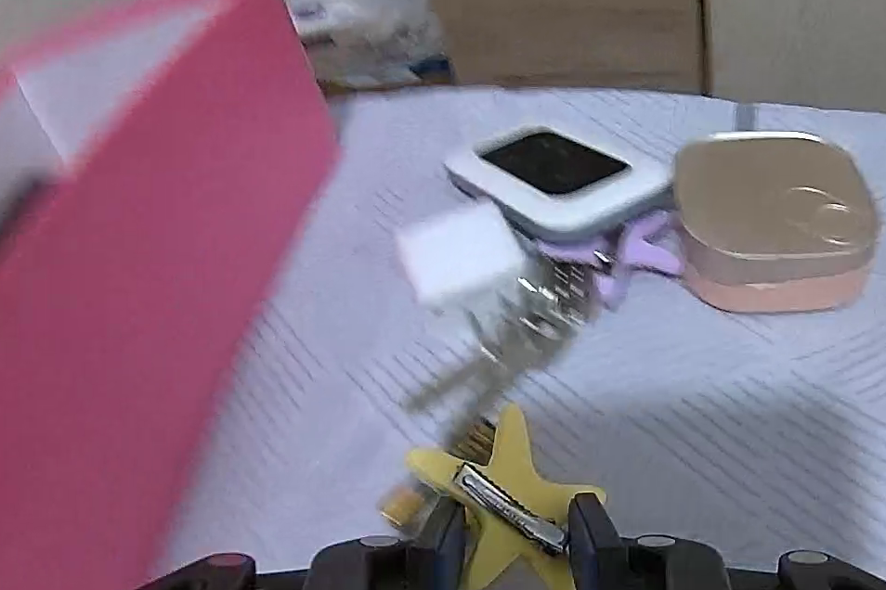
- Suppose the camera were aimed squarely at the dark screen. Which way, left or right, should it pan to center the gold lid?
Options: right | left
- right
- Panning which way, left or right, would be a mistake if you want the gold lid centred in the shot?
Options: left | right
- left
